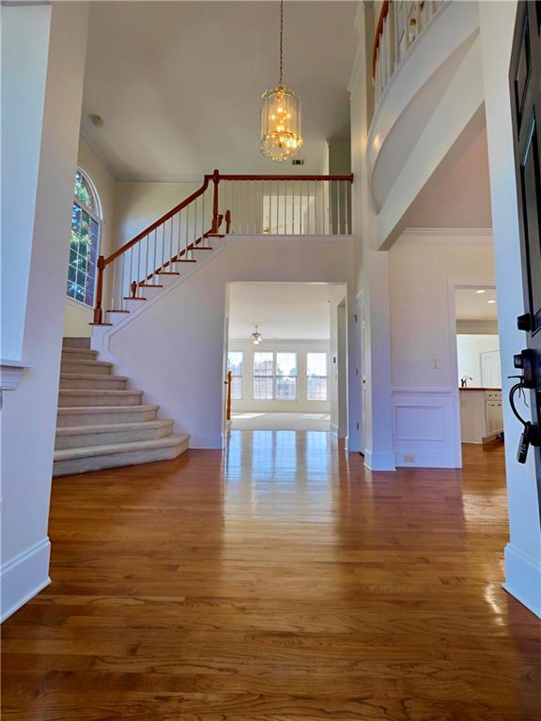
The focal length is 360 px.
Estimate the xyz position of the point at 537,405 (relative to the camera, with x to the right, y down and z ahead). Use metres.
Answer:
(0.82, 0.14, 1.10)

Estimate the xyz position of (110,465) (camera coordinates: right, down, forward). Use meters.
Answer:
(-1.66, 1.09, 3.73)

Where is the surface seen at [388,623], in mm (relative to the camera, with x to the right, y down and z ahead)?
(414, 925, 1263)

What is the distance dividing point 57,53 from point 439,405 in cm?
417

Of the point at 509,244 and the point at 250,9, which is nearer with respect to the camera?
the point at 509,244

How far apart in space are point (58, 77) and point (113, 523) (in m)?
2.30

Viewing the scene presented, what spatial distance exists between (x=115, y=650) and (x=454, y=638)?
1.09 m

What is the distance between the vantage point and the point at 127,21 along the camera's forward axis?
4.37m

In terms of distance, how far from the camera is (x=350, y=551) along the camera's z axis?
1848mm

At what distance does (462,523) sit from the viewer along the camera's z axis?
2.26 metres

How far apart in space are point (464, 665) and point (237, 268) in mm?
4793

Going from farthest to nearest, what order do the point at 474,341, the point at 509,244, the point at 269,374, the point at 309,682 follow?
1. the point at 269,374
2. the point at 474,341
3. the point at 509,244
4. the point at 309,682

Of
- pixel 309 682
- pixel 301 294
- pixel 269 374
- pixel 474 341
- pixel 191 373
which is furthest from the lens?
pixel 269 374

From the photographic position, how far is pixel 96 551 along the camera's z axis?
1820 mm

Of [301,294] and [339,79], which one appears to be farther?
[301,294]

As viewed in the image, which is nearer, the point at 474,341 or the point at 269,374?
the point at 474,341

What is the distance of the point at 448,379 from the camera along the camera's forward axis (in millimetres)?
4070

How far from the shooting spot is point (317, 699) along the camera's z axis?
95cm

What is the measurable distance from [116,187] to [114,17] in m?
3.47

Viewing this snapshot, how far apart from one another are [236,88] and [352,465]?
18.3ft

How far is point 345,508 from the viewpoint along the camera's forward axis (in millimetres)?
2541

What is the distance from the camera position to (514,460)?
150 centimetres

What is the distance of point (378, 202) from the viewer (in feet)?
12.7
